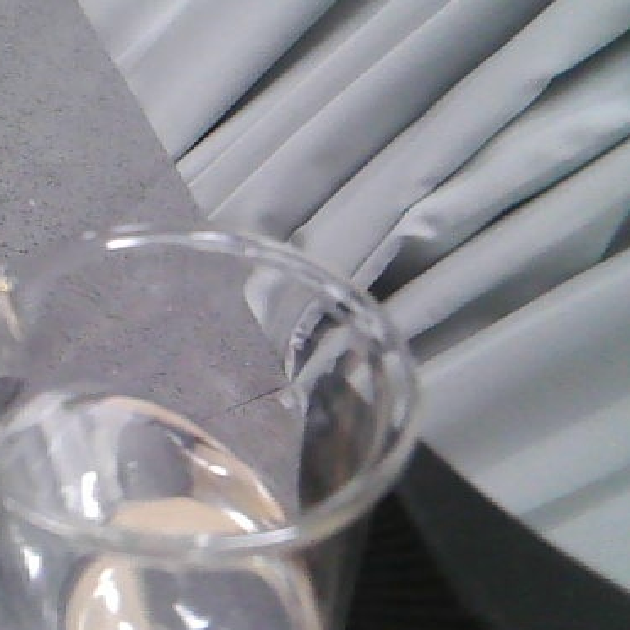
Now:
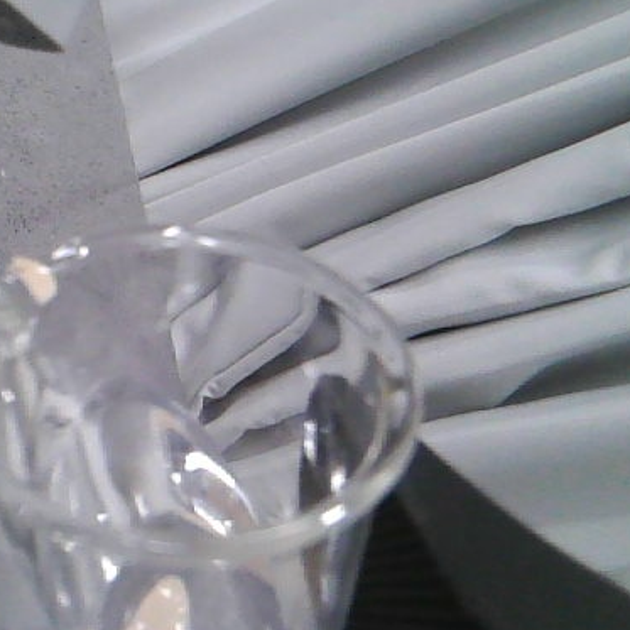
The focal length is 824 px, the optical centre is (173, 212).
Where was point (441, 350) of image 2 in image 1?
[521, 226]
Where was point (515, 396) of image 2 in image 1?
[614, 244]
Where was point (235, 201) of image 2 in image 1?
[271, 151]
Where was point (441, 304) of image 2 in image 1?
[505, 181]
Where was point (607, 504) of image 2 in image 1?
out of view
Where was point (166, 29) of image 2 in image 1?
[152, 9]
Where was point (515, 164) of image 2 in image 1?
[536, 15]
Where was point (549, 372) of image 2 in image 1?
out of view
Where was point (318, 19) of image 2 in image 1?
out of view
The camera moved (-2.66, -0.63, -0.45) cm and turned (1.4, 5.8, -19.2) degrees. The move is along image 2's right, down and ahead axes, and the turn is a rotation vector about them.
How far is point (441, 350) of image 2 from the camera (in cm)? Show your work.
Same point in image 1: (521, 226)
Lens distortion: small
Without the rotation = (521, 226) rotated by (-1.4, -5.8, 19.2) degrees = (402, 341)
Disparity in x = 402 - 441 = -39 px
Pixels from centre = 402 - 173 = 229 px
Depth = (focal length · move right - pixels from centre · move ahead) / disparity = (824 · (-2.66) - 229 · (-0.45)) / (-39) = (-2191.84 - (-103.05)) / (-39) = -2088.79 / (-39) = 53.6 cm
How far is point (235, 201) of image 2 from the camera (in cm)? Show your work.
Same point in image 1: (271, 151)
Lens distortion: small
Without the rotation = (271, 151) rotated by (-1.4, -5.8, 19.2) degrees = (200, 193)
Disparity in x = 200 - 235 = -35 px
Pixels from centre = 200 - 173 = 27 px
Depth = (focal length · move right - pixels from centre · move ahead) / disparity = (824 · (-2.66) - 27 · (-0.45)) / (-35) = (-2191.84 - (-12.15)) / (-35) = -2179.69 / (-35) = 62.3 cm
